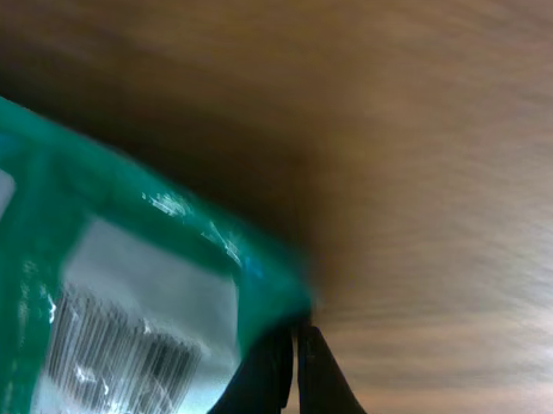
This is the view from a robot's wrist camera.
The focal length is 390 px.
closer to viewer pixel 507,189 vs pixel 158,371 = pixel 507,189
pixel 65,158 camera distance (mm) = 93
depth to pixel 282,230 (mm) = 94
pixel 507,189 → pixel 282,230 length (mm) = 50
